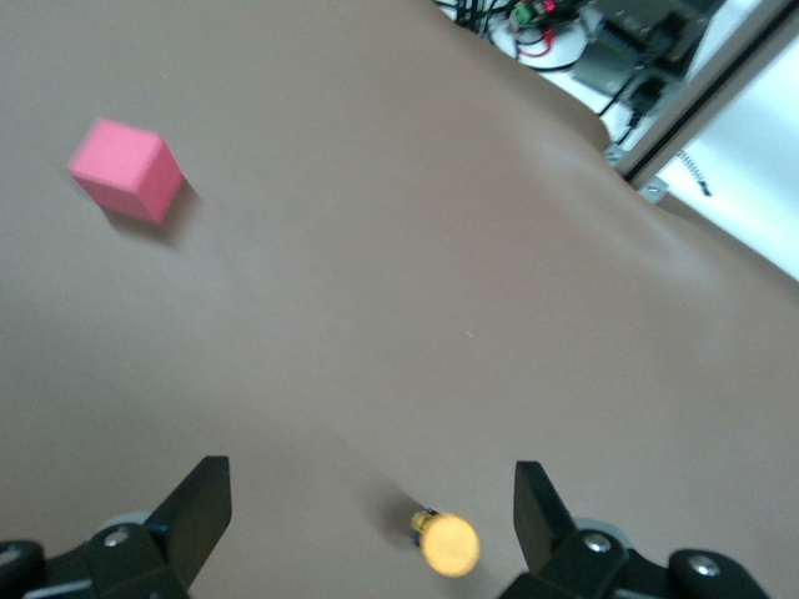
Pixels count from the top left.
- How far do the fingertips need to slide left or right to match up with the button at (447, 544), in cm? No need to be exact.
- Laterally, the button at (447, 544) lies away from the gripper tips by 4 cm right.
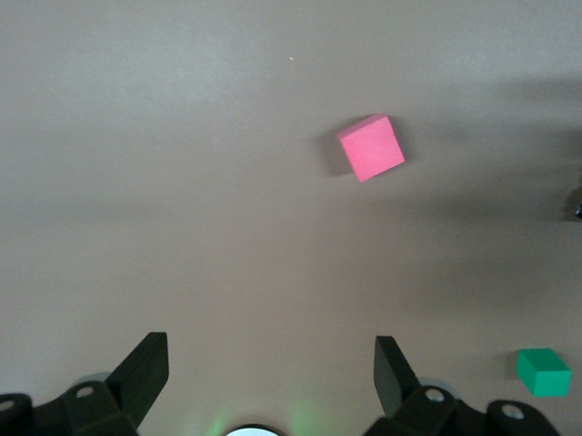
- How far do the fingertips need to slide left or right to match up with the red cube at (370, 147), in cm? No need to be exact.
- Laterally, the red cube at (370, 147) lies away from the gripper tips by 10 cm right.
